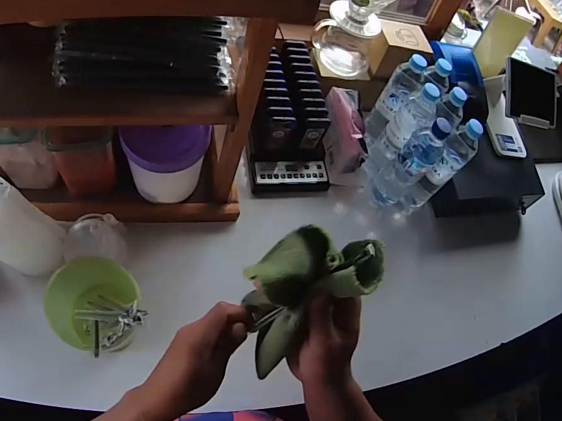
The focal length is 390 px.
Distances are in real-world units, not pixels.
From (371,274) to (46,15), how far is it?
1.042 feet

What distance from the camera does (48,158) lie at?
0.56 meters

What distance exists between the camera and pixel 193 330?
0.34 meters

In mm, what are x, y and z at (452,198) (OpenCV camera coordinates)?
(382, -9, 800)

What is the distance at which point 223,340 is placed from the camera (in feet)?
1.13

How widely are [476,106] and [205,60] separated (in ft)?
2.01

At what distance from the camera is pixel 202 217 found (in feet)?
2.11

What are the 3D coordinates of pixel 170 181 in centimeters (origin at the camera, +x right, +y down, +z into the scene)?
(-17.3, -4.5, 59.3)

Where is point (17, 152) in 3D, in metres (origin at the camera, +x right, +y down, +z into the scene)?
(-0.423, -0.085, 0.523)

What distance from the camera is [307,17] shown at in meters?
0.30

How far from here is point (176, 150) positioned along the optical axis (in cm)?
49.0

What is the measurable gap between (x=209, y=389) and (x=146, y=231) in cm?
35.2

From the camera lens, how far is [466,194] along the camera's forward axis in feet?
2.39

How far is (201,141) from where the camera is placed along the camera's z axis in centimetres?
50.5

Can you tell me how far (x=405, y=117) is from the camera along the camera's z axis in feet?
2.16

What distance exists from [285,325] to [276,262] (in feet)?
0.26
